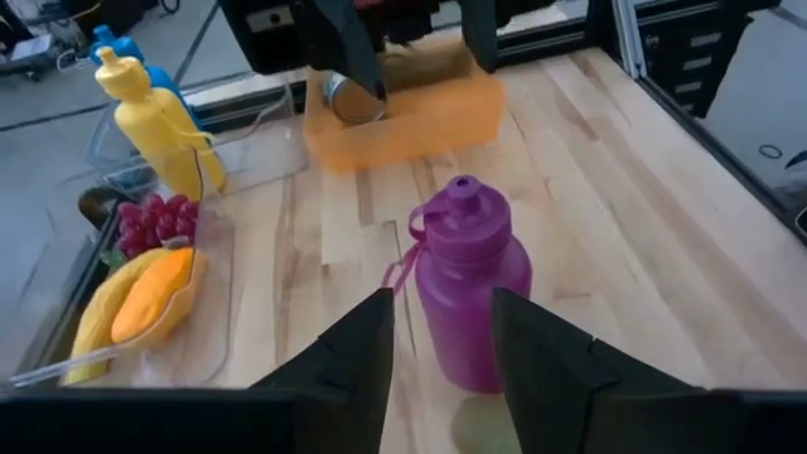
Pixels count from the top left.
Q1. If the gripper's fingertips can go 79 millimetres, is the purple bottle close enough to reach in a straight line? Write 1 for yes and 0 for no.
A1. 0

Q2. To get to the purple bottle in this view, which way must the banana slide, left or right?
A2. Right.

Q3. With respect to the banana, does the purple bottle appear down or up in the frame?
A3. Up.

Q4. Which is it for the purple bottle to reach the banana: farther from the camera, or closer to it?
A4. Farther.

